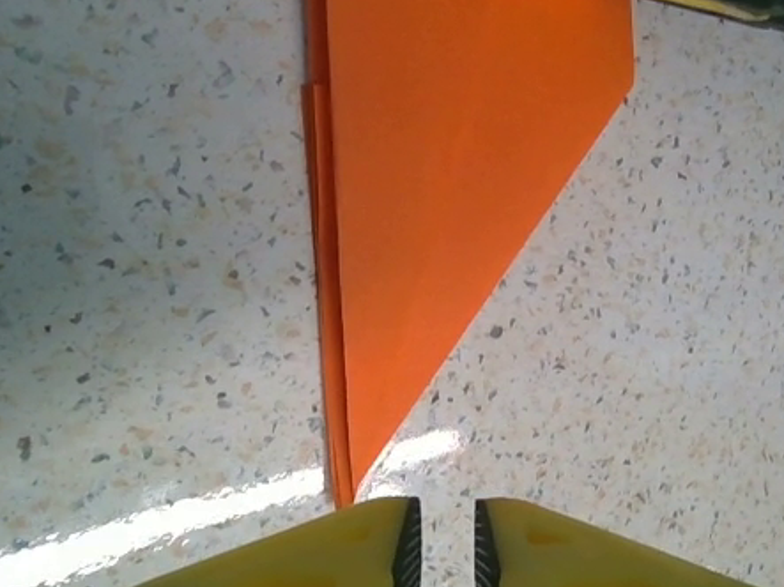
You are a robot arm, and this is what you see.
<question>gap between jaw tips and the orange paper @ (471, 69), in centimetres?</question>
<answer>About 10.6cm from the orange paper @ (471, 69).</answer>
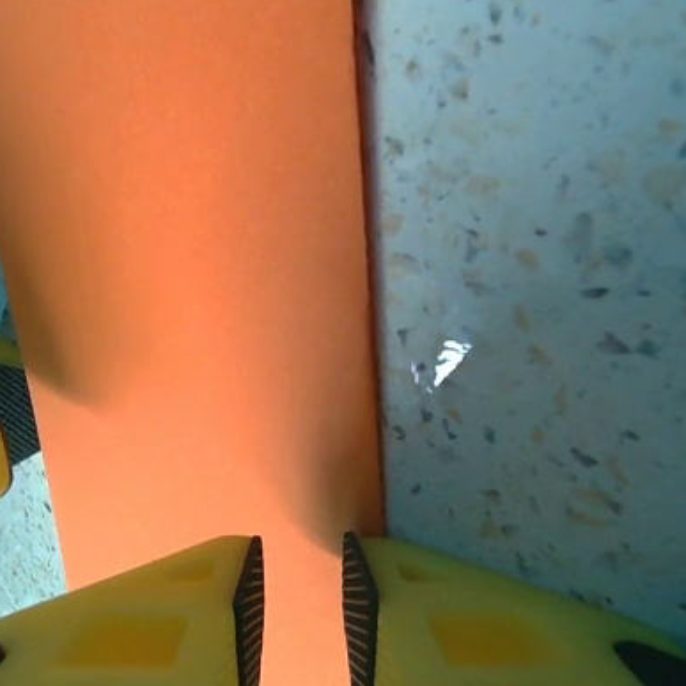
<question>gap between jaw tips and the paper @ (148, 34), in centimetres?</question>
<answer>About 7.4cm from the paper @ (148, 34).</answer>
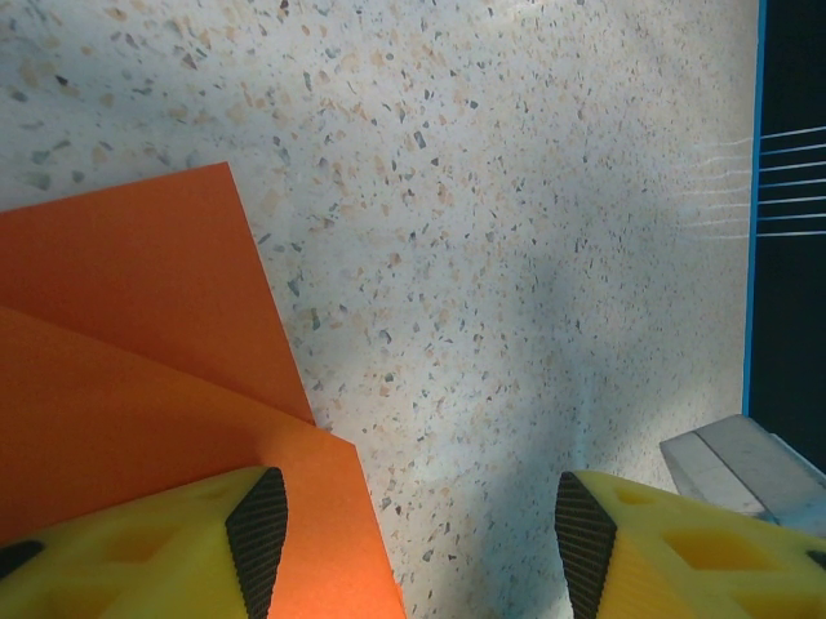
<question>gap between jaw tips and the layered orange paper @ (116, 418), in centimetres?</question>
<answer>About 5.2cm from the layered orange paper @ (116, 418).</answer>
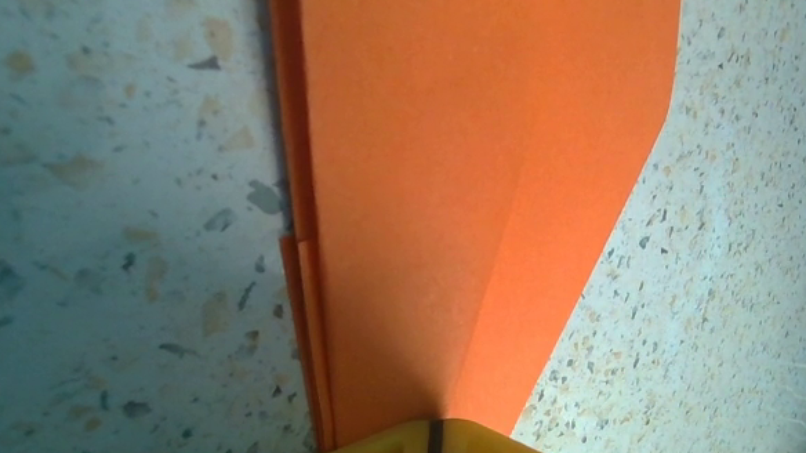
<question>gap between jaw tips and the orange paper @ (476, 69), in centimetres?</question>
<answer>About 6.3cm from the orange paper @ (476, 69).</answer>
